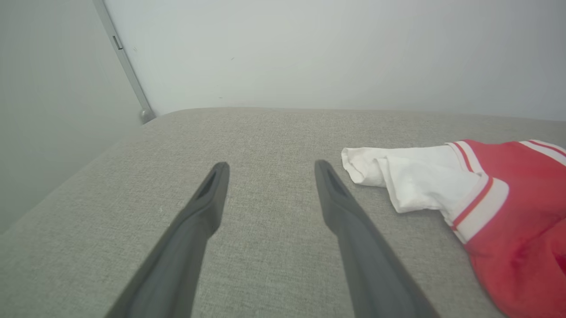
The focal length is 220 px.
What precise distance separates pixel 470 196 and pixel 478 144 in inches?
4.66

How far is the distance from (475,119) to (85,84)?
2.710 feet

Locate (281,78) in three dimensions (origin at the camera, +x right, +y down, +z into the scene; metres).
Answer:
(0.005, -0.196, 0.568)

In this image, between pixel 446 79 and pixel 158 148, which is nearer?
pixel 158 148

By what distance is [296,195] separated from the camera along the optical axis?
0.682 ft

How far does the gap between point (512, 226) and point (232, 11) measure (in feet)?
1.943

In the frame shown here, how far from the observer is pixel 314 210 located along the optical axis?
0.192m

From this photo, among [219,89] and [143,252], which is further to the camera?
[219,89]

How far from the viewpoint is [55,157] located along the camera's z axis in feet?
1.559

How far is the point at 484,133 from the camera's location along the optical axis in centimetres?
27.4

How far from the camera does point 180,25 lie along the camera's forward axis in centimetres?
54.5

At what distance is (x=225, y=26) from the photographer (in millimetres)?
523

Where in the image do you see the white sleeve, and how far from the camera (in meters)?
[411, 181], 0.175 meters

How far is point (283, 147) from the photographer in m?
0.277

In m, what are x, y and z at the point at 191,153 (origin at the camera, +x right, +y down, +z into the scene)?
(-0.117, 0.001, 0.287)

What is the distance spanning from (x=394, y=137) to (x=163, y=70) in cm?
65.4

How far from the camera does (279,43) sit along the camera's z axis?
51.7 centimetres

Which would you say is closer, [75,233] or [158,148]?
[75,233]
